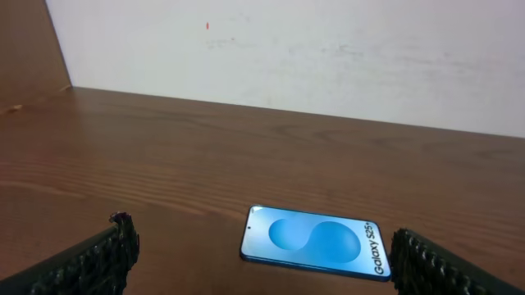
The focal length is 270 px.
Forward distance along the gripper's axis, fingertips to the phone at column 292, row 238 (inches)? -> 5.9
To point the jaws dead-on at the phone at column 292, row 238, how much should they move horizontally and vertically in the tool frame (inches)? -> right 1.2, down 5.8
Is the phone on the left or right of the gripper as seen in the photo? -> right
